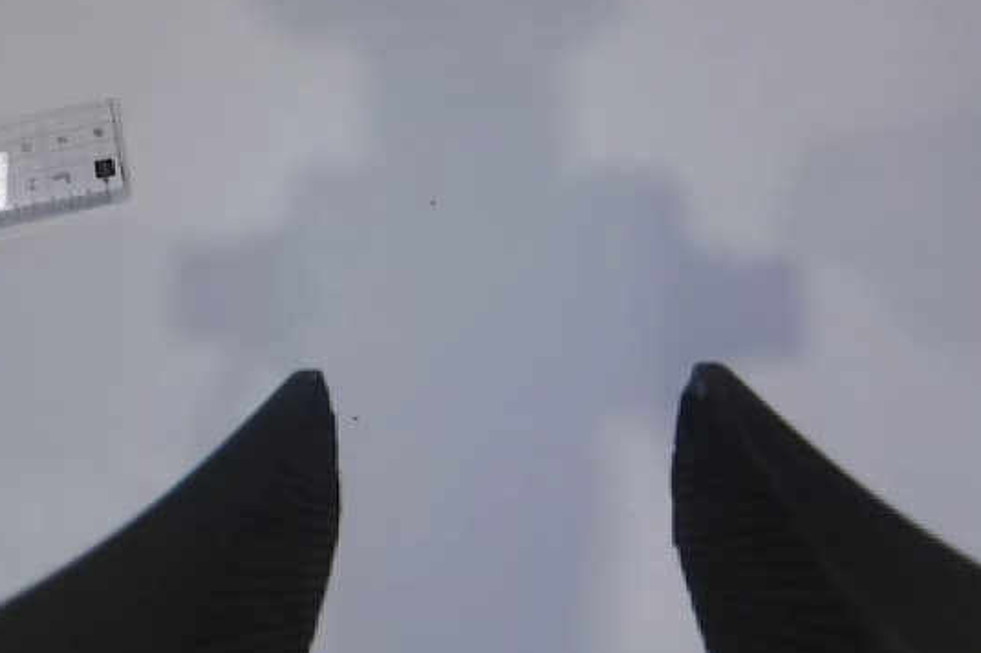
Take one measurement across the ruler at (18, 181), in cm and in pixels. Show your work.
Actual size ≈ 2.9 cm
Opposite edges: (6, 124), (27, 220)
Size in the image = √((27 − 6)² + (220 − 124)²) = 98 px
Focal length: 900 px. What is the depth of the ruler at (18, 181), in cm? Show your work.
Depth = focal length × actual size ÷ size in the image = 900 × 2.9 ÷ 98 = 26.6 cm
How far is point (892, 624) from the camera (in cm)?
6.5
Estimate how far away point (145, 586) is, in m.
0.070
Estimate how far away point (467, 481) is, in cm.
23.0
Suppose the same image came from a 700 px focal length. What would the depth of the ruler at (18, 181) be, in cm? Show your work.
Depth = focal length × actual size ÷ size in the image = 700 × 2.9 ÷ 98 = 20.7 cm
